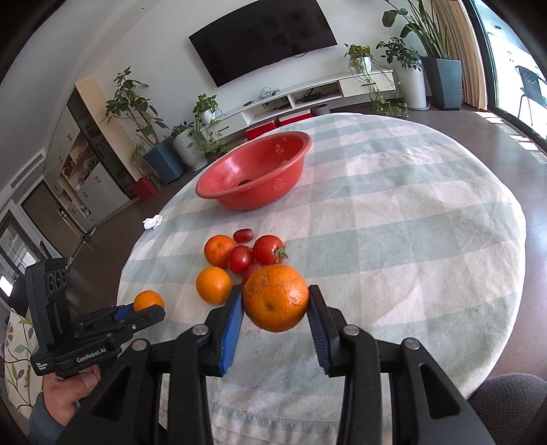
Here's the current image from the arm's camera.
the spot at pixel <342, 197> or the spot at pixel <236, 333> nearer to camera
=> the spot at pixel <236, 333>
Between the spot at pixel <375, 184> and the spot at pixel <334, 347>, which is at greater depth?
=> the spot at pixel <375, 184>
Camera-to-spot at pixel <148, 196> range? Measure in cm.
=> about 252.1 cm
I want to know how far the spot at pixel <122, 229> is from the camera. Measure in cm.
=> about 230.6 cm
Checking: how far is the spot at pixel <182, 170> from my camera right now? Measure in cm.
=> about 246.2 cm
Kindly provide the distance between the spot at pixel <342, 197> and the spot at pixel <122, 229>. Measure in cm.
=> about 296.7 cm
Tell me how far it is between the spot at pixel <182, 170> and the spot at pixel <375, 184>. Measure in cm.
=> about 271.1 cm
